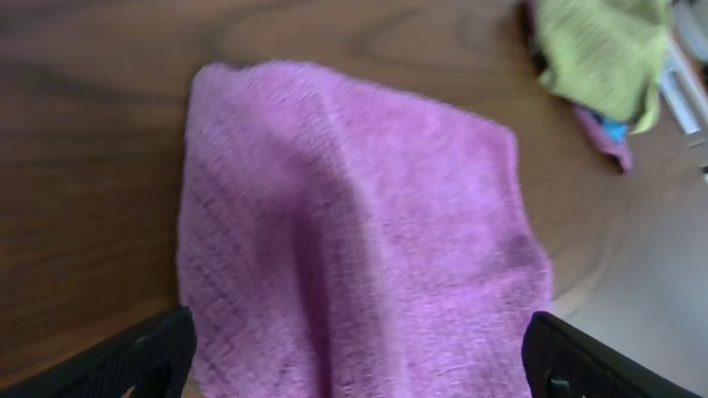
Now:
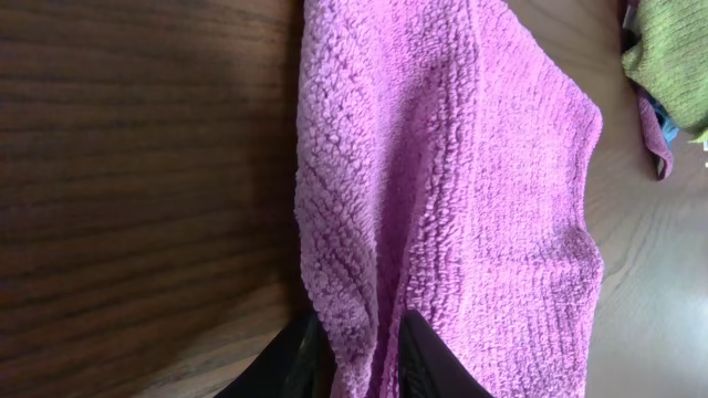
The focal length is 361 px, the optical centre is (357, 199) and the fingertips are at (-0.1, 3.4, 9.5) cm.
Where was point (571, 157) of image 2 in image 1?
[499, 175]
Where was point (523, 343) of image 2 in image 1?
[486, 357]
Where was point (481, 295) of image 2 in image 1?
[427, 325]
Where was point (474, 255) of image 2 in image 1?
[407, 294]
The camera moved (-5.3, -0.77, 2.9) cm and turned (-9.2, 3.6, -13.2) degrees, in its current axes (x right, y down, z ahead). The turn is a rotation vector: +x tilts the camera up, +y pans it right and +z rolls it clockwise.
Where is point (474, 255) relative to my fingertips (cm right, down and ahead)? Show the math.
Same point in image 1: (407, 294)
Lens distortion: small
Without the rotation = (407, 294) rotated by (9.2, -3.6, 13.2) degrees = (367, 240)
Shift in x = 367 - 474 = -107 px
Pixels from centre = 367 - 357 = 10 px
Depth = (focal length * move right - pixels from centre * move ahead) / shift = (361 * (-5.3) - 10 * 2.9) / (-107) = (-1913.3 - 29) / (-107) = -1942.3 / (-107) = 18.2 cm
Right of the camera = (x - centre x) * depth / focal length = (474 - 357) * 18.2 / 361 = 5.9 cm
Down from the camera = (y - centre y) * depth / focal length = (255 - 199) * 18.2 / 361 = 2.8 cm
From the fingertips = (right, down, depth) - fingertips = (5.9, 2.8, 18.2) - (-0.1, 3.4, 9.5) = (6.0, -0.6, 8.7) cm
Between the fingers? no
